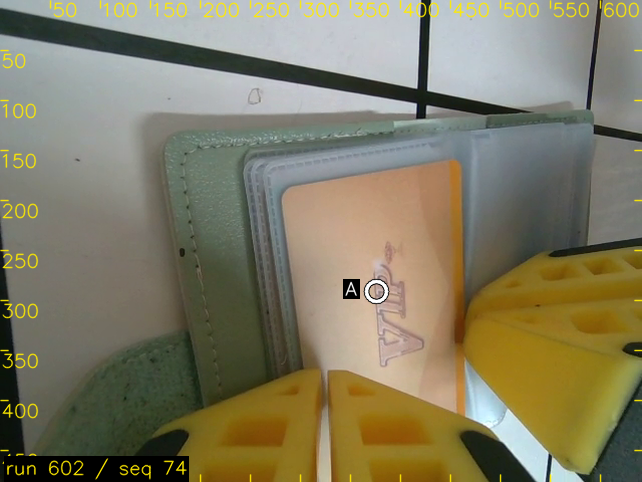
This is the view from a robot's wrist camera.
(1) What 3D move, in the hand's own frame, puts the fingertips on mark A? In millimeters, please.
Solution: Should be 13 mm to the right, 17 mm up and 16 mm forward.
